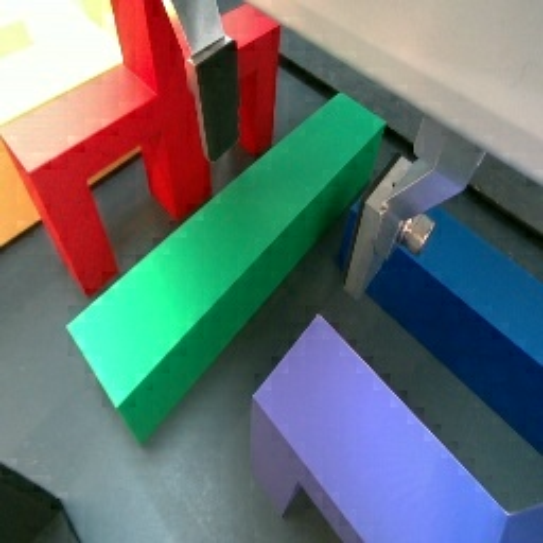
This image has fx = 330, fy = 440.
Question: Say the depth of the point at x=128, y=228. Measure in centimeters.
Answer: 20.8cm

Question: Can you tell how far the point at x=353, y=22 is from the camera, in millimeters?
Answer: 68mm

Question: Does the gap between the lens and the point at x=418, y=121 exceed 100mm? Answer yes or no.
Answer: Yes

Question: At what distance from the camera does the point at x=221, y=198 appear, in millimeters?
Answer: 173mm

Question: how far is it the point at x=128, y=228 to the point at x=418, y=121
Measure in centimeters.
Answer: 21.8cm

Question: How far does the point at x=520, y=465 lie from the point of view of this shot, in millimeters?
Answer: 155mm

